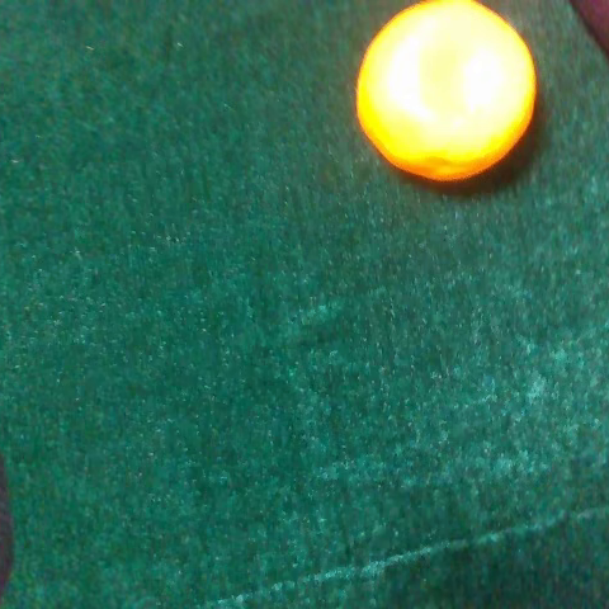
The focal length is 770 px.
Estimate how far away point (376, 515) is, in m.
0.352
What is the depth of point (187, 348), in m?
0.360
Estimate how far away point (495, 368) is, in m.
0.359
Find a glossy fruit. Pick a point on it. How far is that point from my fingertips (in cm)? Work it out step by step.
Where the fingertips would meet: at (316, 496), depth ≈ 12.4 cm
Glossy fruit: at (447, 76), depth ≈ 31.6 cm
Forward = object depth − fingertip depth = 31.6 − 12.4 = 19.2 cm
Right of the fingertips ≈ 5.9 cm
Down from the fingertips ≈ -12.5 cm
Total distance = √(forward² + right² + down²) = √(19.2² + 5.9² + (-12.5)²) = 23.7 cm
